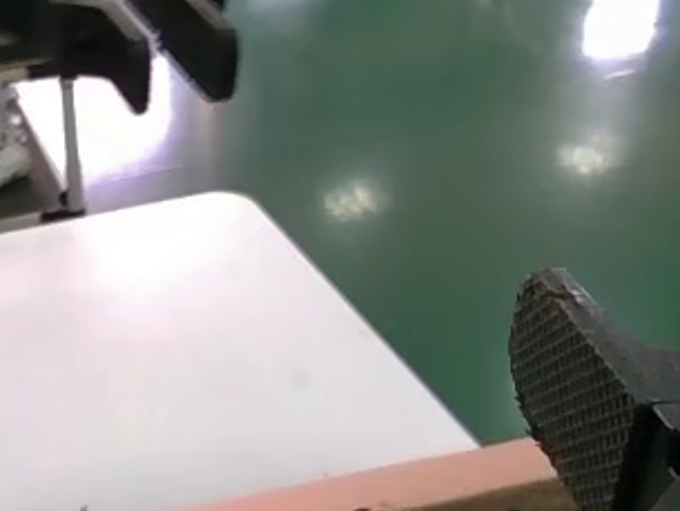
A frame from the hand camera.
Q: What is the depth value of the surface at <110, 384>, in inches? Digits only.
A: 29.1
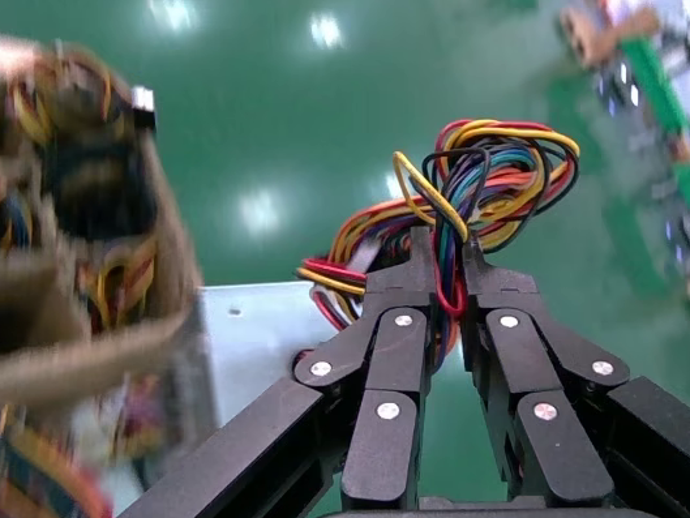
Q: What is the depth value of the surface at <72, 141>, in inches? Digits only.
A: 18.0
